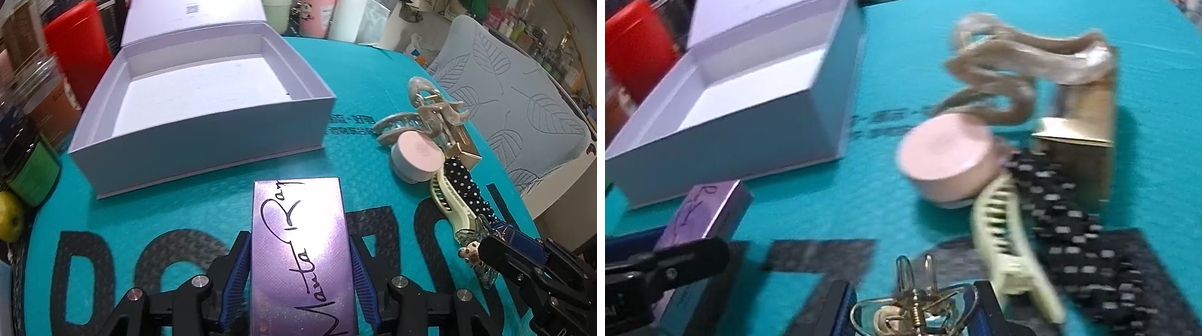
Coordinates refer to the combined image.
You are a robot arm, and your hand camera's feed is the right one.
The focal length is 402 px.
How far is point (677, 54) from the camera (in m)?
0.44
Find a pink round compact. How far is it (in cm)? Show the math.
Pixel: (949, 156)
Opposite edges: (917, 187), (984, 124)
Size in the image = √((984 − 917)² + (187 − 124)²) = 92 px
True size ≈ 4.8 cm
Distance = focal length × true size / size in the image = 402 × 4.8 / 92 = 21.0 cm
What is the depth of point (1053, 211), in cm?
16.2
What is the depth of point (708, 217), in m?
0.18
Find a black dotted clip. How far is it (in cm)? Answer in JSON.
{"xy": [1084, 249], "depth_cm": 15.4}
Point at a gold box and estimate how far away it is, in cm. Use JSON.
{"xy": [1084, 137], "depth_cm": 16.9}
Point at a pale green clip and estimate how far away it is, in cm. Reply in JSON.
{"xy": [1007, 249], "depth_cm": 17.1}
